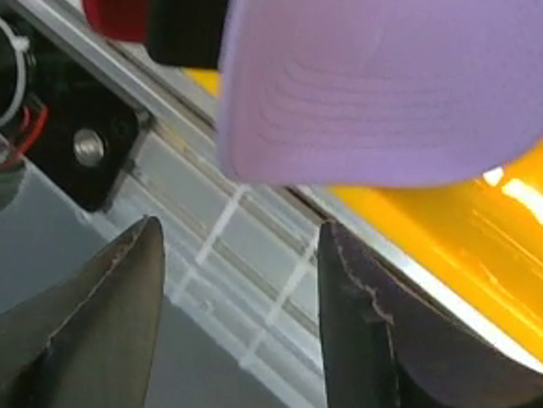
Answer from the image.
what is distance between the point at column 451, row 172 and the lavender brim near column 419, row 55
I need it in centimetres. 4.5
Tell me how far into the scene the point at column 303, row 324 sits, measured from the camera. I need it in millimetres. 366
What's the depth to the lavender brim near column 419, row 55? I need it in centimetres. 25.0
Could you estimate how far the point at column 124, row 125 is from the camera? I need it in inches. 15.3
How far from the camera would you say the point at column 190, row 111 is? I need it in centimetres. 37.4
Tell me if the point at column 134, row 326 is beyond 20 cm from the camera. No.
